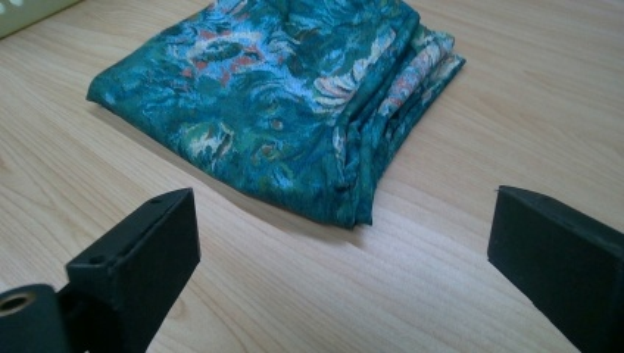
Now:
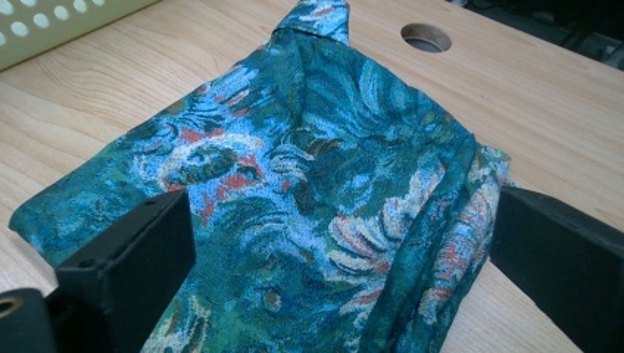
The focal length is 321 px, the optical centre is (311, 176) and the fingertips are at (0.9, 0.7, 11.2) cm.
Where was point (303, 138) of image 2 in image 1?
[291, 30]
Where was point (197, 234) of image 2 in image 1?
[219, 92]
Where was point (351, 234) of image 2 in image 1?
[330, 87]
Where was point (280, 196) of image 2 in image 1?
[277, 68]
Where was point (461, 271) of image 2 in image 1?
[408, 90]
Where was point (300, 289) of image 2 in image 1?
[295, 117]
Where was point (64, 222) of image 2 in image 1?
[127, 82]
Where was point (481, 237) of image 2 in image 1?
[424, 73]
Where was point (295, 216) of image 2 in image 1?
[289, 79]
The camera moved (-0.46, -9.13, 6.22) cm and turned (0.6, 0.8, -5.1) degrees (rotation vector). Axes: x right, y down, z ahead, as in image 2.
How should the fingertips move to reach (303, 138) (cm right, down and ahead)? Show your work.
In image 1: (291, 30)
Lens distortion: small
Corrected for the turn = (291, 30) rotated by (-0.6, -0.8, 5.1) degrees = (299, 33)
Shift in y = 33 − 138 = -105 px
Pixels from centre = 33 − 176 = -143 px
Depth = (focal length × move down − pixels from centre × move ahead) ÷ shift = (321 × (-9.13) − (-143) × 6.22) ÷ (-105) = (-2930.73 − (-889.46)) ÷ (-105) = -2041.27 ÷ (-105) = 19.4 cm
Right of the camera = (x − centre x) × depth ÷ focal length = (303 − 311) × 19.4 ÷ 321 = -0.5 cm
Down from the camera = (y − centre y) × depth ÷ focal length = (138 − 176) × 19.4 ÷ 321 = -2.3 cm
From the fingertips = (right, down, depth) − fingertips = (-0.5, -2.3, 19.4) − (0.9, 0.7, 11.2) = (-1.4, -3.0, 8.2) cm
Between the fingers? no
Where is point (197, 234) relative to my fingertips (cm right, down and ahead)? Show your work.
In image 1: (219, 92)
Lens distortion: small
Corrected for the turn = (219, 92) rotated by (-0.6, -0.8, 5.1) degrees = (222, 87)
Shift in y = 87 − 234 = -147 px
Pixels from centre = 87 − 176 = -89 px
Depth = (focal length × move down − pixels from centre × move ahead) ÷ shift = (321 × (-9.13) − (-89) × 6.22) ÷ (-147) = (-2930.73 − (-553.58)) ÷ (-147) = -2377.15 ÷ (-147) = 16.2 cm
Right of the camera = (x − centre x) × depth ÷ focal length = (197 − 311) × 16.2 ÷ 321 = -5.8 cm
Down from the camera = (y − centre y) × depth ÷ focal length = (234 − 176) × 16.2 ÷ 321 = 2.9 cm
From the fingertips = (right, down, depth) − fingertips = (-5.8, 2.9, 16.2) − (0.9, 0.7, 11.2) = (-6.7, 2.2, 5.0) cm
Between the fingers? no
